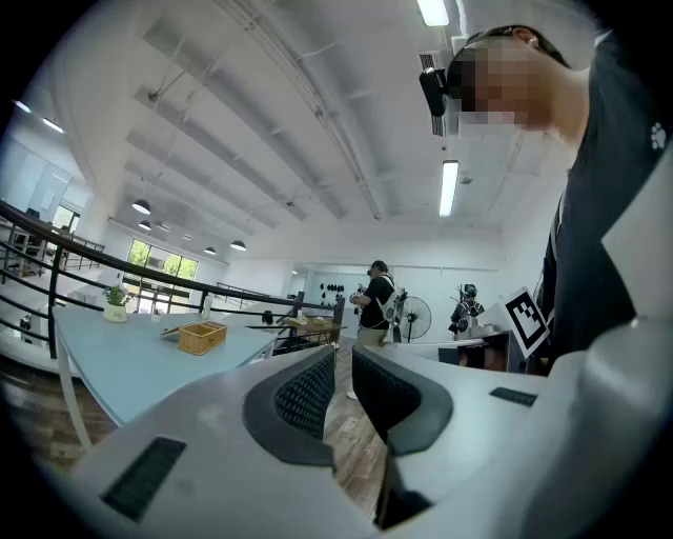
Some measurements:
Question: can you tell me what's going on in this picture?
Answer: it's a fisheye view past a gripper's jaws into a bright white room, with a pale table on the left, a person close by on the right and other people further back.

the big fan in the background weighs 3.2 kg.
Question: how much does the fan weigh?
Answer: 3.2 kg

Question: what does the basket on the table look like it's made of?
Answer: it looks like it's woven from wicker or a similar material.

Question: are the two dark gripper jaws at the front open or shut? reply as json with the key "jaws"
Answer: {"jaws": "open"}

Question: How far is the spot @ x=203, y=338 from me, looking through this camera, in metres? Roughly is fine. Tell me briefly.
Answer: Close to 0.5m.

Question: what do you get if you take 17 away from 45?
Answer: 45 minus 17 is 28.

